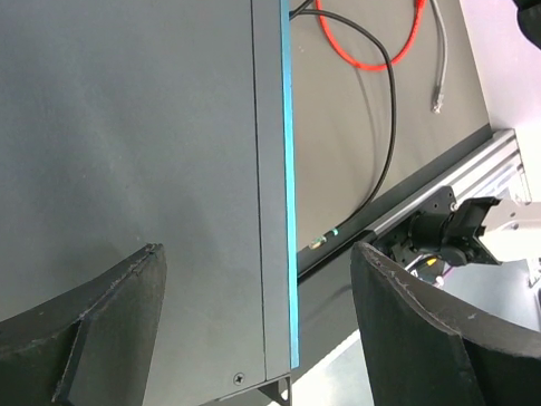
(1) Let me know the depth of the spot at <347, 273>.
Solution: 24.9 in.
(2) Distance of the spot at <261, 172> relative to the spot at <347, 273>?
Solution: 18.4 in.
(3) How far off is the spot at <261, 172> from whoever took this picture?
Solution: 7.7 in.
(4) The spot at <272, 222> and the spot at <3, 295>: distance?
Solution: 4.3 in.
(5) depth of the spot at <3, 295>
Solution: 5.5 in.
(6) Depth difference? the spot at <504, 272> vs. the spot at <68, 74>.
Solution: 27.1 in.
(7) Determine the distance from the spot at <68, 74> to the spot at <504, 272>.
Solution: 34.5 in.
